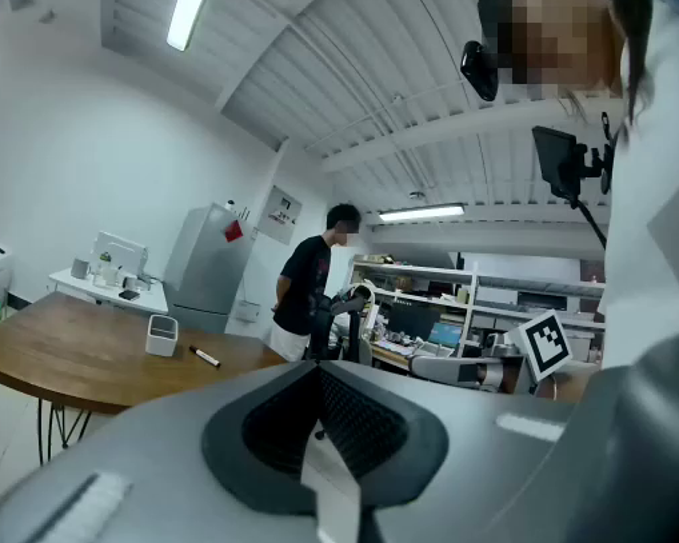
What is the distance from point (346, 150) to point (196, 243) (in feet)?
7.04

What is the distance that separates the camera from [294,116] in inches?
77.79

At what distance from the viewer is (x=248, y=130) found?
6.661 ft

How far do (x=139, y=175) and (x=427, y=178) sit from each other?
3.34 metres

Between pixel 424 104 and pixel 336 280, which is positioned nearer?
pixel 424 104

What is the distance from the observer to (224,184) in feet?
6.19

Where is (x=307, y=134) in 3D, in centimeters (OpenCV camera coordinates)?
(-37.2, -176.1, 223.5)

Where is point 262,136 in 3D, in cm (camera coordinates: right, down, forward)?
(-97.2, -177.0, 219.0)

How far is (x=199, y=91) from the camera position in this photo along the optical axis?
4.797ft

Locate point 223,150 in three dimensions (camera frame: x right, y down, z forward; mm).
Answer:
(-1282, -1385, 1823)

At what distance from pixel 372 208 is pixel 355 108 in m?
2.15

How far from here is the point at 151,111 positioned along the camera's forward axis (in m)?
1.16

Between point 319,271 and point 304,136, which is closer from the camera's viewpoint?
point 319,271

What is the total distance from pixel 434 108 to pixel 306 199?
1.82m

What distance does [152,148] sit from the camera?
1.27 meters

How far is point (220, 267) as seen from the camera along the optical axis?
147.6cm

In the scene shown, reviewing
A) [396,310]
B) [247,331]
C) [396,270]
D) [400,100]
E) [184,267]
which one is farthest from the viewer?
[396,270]

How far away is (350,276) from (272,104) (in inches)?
114.62

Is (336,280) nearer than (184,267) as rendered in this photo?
No

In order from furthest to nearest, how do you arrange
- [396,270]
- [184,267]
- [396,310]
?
[396,270]
[396,310]
[184,267]

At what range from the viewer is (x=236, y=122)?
189.3cm

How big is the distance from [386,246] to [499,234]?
2.09 meters

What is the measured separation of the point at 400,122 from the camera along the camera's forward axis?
1.80 m
